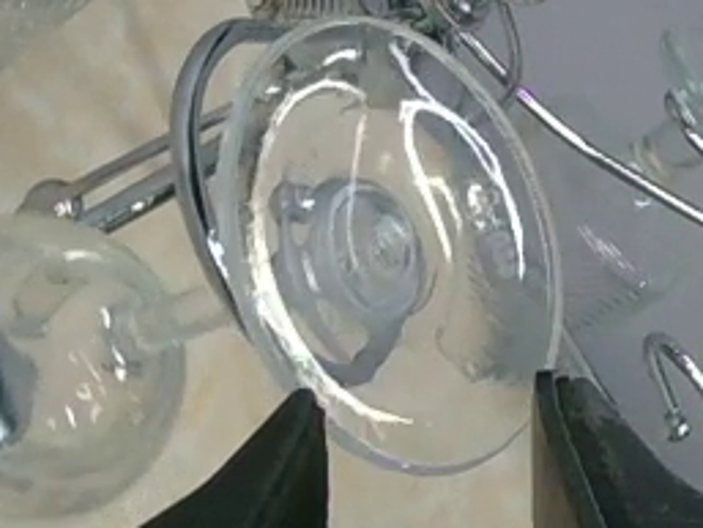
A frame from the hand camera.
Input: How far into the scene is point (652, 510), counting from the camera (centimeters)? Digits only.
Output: 9.9
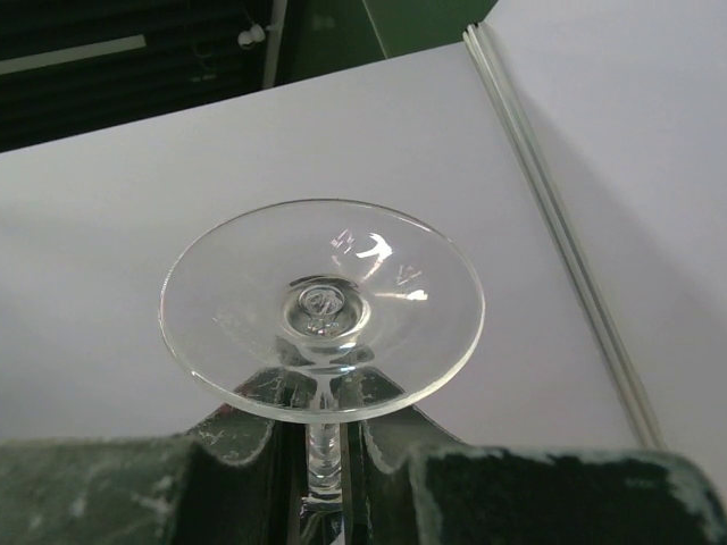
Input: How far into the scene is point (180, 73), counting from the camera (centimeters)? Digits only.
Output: 246.9
